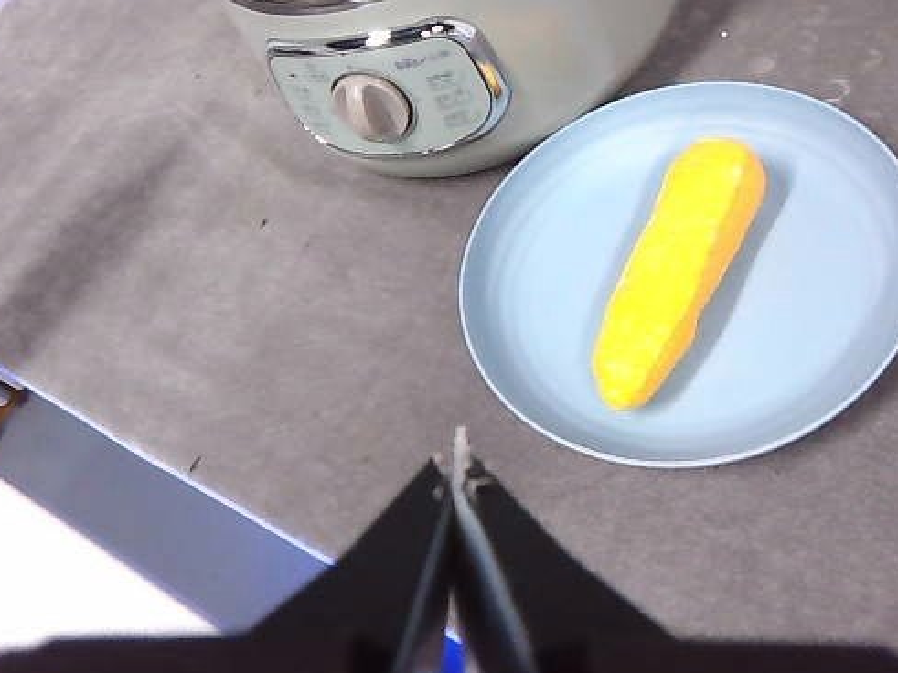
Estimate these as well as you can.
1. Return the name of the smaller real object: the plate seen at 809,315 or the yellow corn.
the yellow corn
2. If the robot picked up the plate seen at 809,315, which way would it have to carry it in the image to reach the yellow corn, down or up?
up
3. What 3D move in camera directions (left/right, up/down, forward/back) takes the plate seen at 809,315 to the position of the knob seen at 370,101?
left 0.191 m, up 0.103 m and forward 0.045 m
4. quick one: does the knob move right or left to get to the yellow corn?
right
